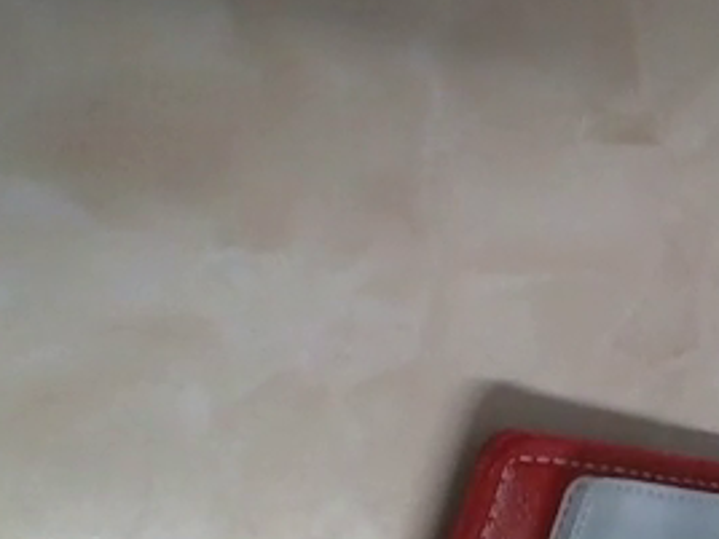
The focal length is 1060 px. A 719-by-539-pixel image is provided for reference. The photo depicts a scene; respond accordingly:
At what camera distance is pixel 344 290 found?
136mm

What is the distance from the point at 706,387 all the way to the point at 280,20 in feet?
0.297

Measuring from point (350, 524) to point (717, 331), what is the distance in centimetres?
6.6

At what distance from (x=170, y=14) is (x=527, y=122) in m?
0.049

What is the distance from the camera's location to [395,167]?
0.135m

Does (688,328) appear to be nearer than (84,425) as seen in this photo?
No

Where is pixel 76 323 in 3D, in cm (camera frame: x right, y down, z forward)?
(-3.2, 0.6, 12.4)

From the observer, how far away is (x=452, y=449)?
149 mm

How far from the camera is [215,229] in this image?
0.419 feet

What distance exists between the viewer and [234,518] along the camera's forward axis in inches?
5.44

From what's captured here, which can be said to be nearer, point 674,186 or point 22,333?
point 22,333

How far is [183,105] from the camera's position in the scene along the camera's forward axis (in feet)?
0.402

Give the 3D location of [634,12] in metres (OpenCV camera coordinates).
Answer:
(0.038, -0.036, 0.143)

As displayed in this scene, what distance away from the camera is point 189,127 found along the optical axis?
12.3 cm

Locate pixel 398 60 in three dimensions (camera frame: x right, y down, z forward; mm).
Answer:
(5, -26, 131)

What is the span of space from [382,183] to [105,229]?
0.035m

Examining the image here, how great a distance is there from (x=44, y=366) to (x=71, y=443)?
10 mm

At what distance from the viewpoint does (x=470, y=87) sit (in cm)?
13.6

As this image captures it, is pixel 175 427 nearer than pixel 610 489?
Yes

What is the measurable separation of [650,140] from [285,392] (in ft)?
0.207

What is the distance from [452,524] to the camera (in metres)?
0.152
